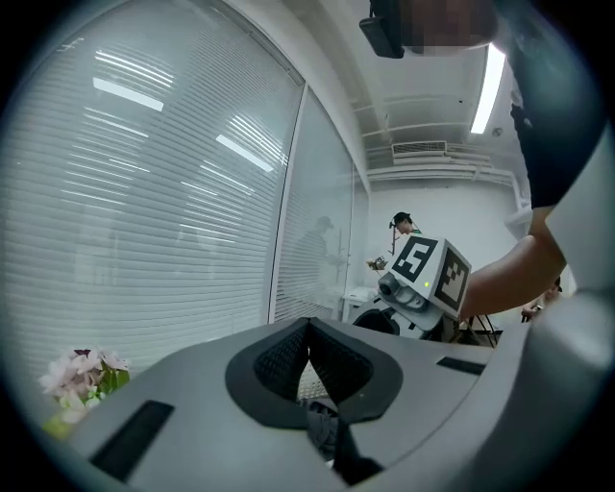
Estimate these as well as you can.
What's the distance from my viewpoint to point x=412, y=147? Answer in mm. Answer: Its depth is about 1610 mm.
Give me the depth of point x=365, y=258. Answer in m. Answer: The depth is 2.286 m.
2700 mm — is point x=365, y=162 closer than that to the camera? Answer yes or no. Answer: Yes
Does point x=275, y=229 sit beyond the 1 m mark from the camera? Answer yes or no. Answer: No
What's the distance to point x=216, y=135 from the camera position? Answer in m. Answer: Point x=216, y=135 sits about 0.371 m away.
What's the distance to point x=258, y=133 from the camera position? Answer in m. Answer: Around 0.508 m.
